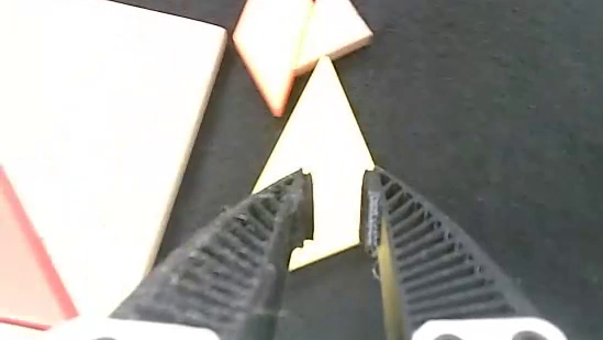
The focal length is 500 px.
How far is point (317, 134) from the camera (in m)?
0.175
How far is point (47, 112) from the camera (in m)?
0.171
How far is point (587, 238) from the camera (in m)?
0.178
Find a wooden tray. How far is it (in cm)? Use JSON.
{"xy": [89, 117], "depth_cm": 17.1}
